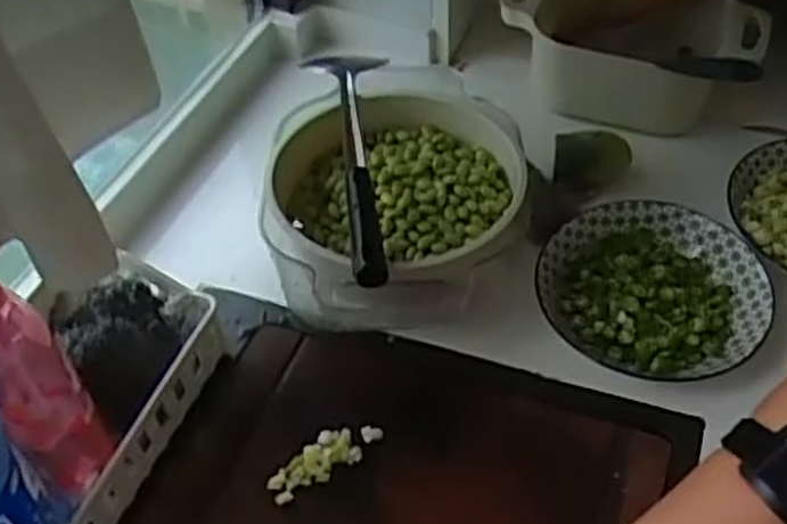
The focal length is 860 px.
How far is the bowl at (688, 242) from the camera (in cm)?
76.8
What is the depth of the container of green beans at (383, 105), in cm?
76.2
